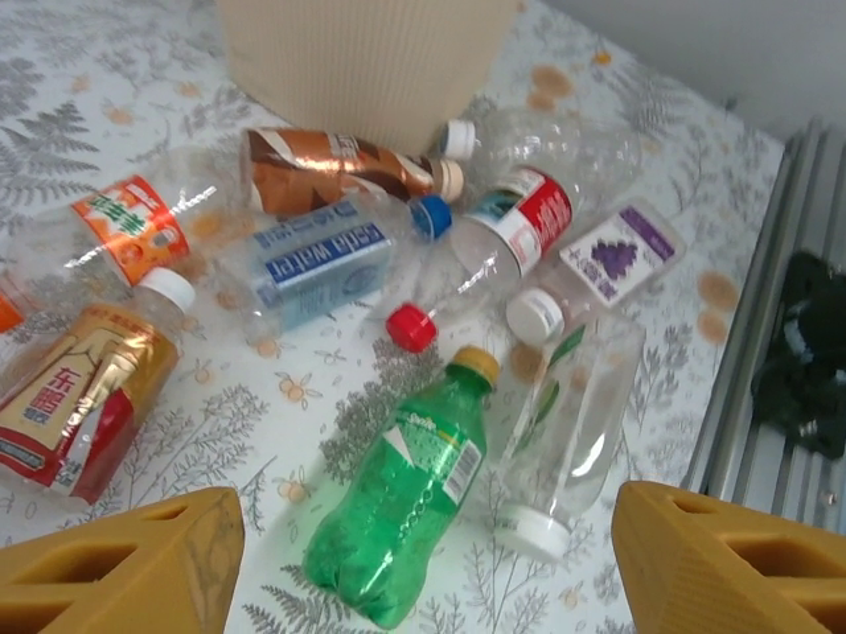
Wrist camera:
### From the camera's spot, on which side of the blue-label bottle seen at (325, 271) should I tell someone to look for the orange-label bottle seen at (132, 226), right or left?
left

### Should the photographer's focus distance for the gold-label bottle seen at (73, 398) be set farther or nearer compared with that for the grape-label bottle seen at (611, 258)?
nearer

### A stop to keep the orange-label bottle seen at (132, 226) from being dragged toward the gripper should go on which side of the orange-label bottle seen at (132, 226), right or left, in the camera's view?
right

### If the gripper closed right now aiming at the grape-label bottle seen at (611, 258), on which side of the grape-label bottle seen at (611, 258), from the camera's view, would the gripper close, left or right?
left

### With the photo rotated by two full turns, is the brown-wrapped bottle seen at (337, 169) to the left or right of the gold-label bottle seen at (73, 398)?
right

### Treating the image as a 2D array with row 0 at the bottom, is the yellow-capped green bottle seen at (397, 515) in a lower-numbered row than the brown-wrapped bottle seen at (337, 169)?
yes

